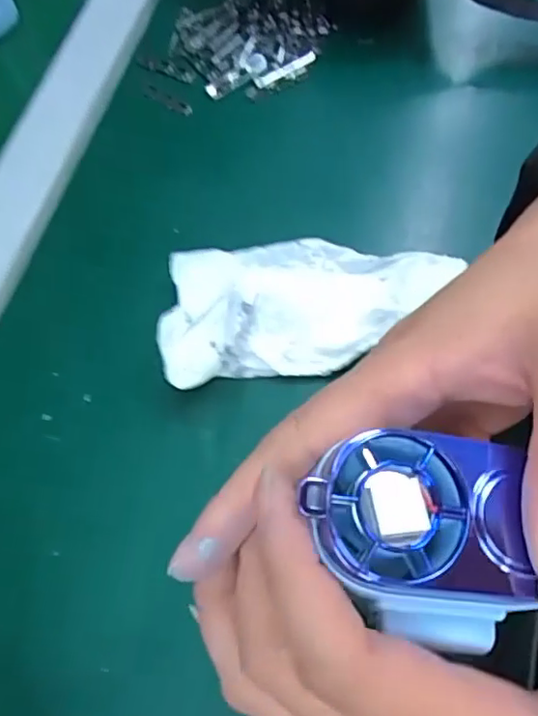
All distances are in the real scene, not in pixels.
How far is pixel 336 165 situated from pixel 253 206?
0.199ft

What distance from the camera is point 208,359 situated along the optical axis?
289 millimetres

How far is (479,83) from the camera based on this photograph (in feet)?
1.24

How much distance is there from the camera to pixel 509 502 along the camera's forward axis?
0.14m

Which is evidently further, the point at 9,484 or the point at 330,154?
the point at 330,154

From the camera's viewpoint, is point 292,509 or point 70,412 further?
point 70,412

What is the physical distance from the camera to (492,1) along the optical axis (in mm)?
345

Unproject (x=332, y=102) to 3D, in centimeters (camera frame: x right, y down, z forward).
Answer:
(4.2, -16.2, 38.4)

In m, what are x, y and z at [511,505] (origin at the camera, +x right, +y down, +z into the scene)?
(0.058, 0.035, 0.137)

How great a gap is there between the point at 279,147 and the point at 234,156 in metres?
0.03

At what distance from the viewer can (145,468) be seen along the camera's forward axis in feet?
0.98

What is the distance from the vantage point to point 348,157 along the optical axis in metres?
0.39

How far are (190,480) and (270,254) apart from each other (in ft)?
0.40

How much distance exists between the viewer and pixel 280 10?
407 mm

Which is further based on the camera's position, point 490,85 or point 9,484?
point 490,85

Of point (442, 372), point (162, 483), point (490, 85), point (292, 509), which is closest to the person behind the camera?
point (292, 509)

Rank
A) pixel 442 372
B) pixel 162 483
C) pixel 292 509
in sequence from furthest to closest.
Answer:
1. pixel 162 483
2. pixel 442 372
3. pixel 292 509

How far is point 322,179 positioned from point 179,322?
163mm

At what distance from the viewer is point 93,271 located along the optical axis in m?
0.39

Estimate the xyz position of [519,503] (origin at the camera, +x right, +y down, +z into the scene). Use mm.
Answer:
(60, 35, 138)

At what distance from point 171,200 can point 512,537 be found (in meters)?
0.32

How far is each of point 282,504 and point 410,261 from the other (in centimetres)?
20.9

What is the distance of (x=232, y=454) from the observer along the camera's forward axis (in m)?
0.30
